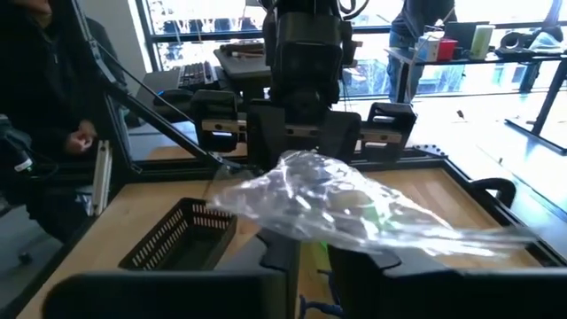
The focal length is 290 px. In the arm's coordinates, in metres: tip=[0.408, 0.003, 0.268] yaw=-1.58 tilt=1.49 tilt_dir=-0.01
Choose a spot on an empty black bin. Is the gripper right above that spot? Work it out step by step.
Empty black bin: at (182, 235)
Where the gripper would land: below the picture
Error right in the picture ~ -0.200 m
Error up in the picture ~ 0.284 m
Picture right, in the arm's axes = (cos(yaw), sin(yaw)) = (cos(-1.58), sin(-1.58)) = (-0.009, -1.000)
Picture up, in the arm's axes = (-sin(yaw), cos(yaw)) = (1.000, -0.009)
Move = error right * picture right + error up * picture up = -0.200 * (-0.009, -1.000) + 0.284 * (1.000, -0.009) = (0.286, 0.197) m
Goal = tip + move = (0.408, 0.003) + (0.286, 0.197) = (0.694, 0.200) m
Distance to move = sqrt(0.286**2 + 0.197**2) = 0.347 m
Lined up (within 0.02 m)? 0.347 >= 0.02, so no
